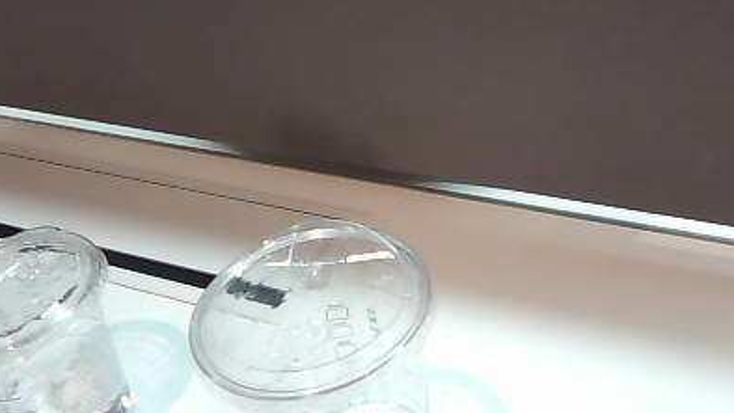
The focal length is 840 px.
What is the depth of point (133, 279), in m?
0.594
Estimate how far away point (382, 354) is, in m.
0.312
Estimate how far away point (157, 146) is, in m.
0.738
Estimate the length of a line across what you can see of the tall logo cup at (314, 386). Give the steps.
Physical size ~ 8.3 cm
Opposite edges: (220, 389), (425, 383)
Size in the image = sqrt((425 - 220)**2 + (389 - 383)**2) = 205 px
